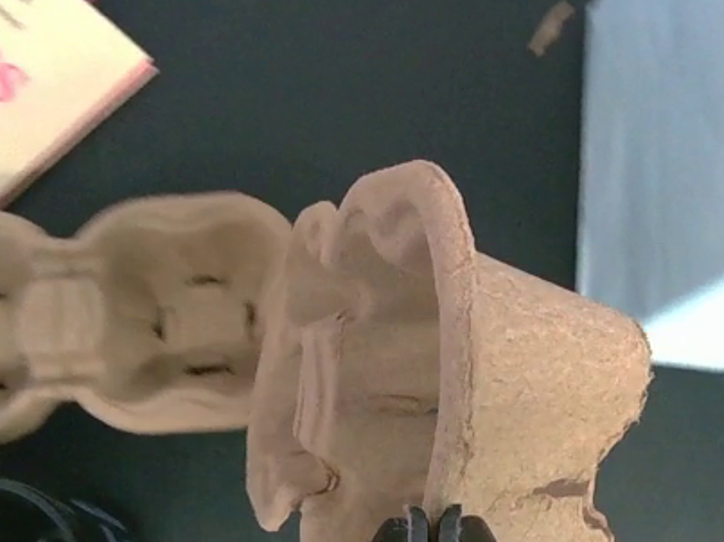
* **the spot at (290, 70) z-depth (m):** 0.413
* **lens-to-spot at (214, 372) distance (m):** 0.342
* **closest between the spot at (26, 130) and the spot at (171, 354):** spot at (171, 354)
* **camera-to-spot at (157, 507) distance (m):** 0.349
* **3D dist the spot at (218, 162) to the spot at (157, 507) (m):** 0.184
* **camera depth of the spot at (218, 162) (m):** 0.400
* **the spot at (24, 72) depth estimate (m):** 0.414
